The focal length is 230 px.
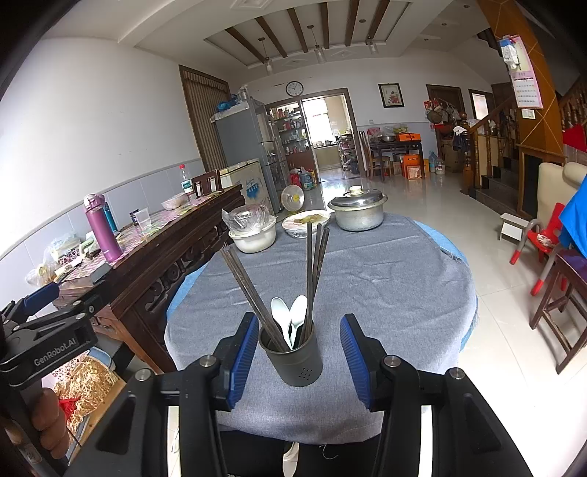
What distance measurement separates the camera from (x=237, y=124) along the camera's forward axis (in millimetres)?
2752

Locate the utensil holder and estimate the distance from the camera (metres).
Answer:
(292,358), 0.283 metres

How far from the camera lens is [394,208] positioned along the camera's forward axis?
8.453ft

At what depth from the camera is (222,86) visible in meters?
3.035

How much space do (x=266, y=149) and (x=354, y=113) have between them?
92.30 inches

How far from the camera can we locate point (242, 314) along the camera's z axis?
0.523 metres

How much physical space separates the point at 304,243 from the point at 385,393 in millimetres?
735

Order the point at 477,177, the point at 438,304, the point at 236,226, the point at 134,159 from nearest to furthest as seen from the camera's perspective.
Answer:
the point at 438,304 < the point at 236,226 < the point at 134,159 < the point at 477,177

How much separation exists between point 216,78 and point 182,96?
1.335 metres

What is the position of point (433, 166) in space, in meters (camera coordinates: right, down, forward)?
(2.873, -1.971, 3.861)

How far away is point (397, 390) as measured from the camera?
62 millimetres

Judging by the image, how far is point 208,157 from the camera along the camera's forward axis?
2.652 meters

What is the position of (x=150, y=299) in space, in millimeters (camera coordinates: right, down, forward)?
(-445, 124, 575)

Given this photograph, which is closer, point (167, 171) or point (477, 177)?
point (167, 171)

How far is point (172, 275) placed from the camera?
688 millimetres

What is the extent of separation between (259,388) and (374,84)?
5.283 m

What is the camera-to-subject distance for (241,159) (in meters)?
3.021

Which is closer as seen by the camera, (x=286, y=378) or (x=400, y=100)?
(x=286, y=378)
